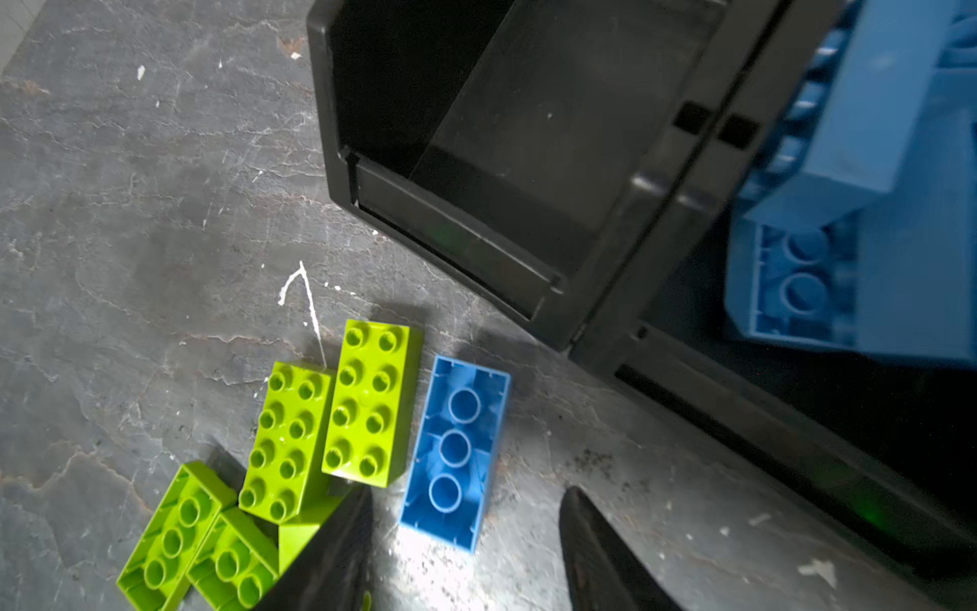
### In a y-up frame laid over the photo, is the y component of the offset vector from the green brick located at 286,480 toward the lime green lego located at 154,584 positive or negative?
negative

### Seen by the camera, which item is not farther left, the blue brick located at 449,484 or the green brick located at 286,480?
the blue brick

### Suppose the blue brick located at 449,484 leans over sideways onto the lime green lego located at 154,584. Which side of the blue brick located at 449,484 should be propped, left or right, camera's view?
left

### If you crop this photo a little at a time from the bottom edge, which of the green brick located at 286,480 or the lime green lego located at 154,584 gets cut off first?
the lime green lego

